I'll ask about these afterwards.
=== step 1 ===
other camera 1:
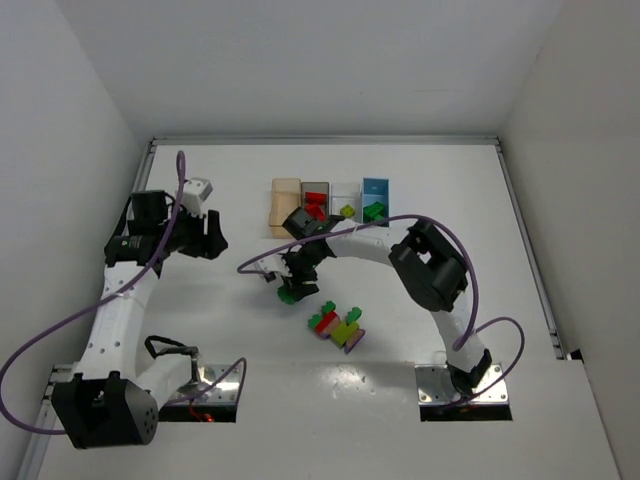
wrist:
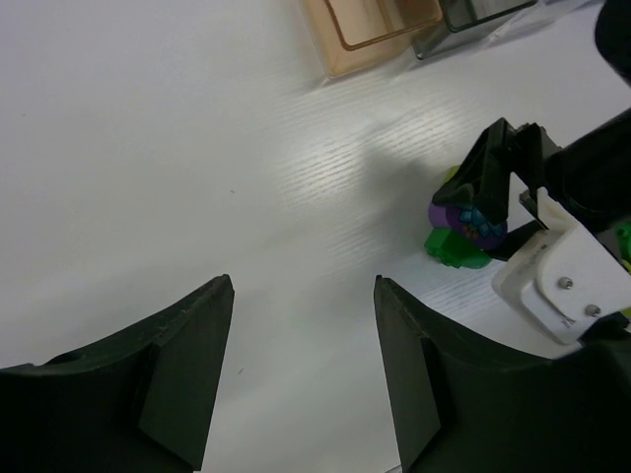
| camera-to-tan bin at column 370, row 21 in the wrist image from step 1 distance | 0.335 m |
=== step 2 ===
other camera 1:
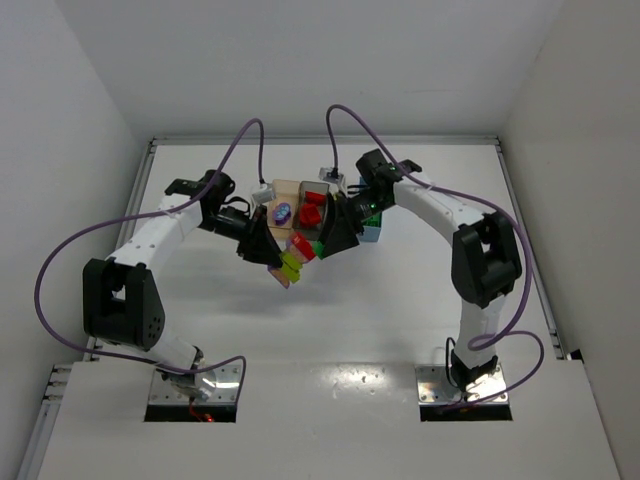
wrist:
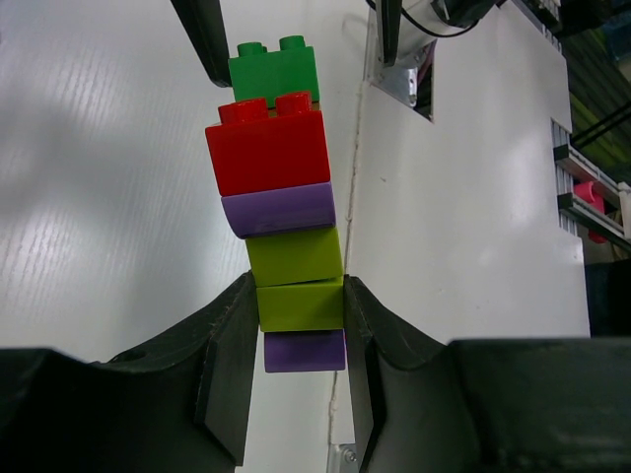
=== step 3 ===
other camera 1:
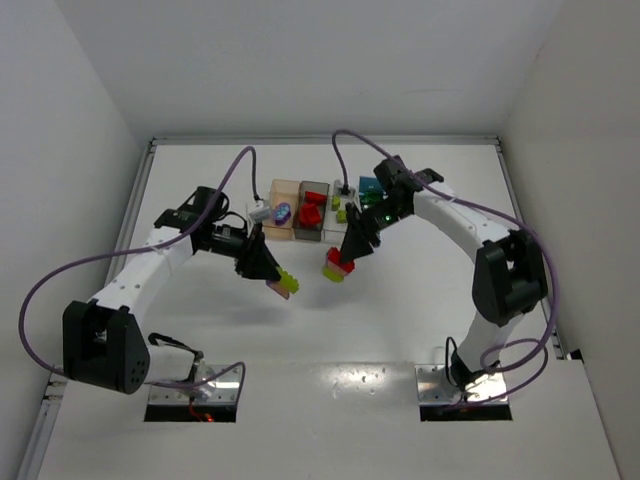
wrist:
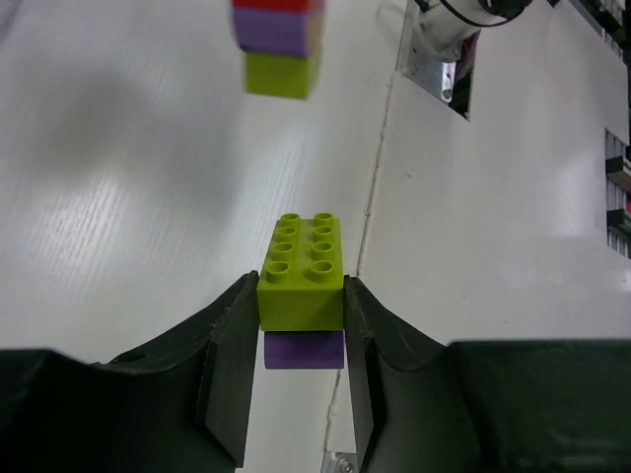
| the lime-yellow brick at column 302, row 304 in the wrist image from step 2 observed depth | 0.138 m |
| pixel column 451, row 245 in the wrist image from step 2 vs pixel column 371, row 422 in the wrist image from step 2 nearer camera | Pixel column 371, row 422 in the wrist image from step 2 |
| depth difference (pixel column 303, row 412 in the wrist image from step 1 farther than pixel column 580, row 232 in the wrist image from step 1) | 0.167 m |
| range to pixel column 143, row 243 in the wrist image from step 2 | 0.298 m |
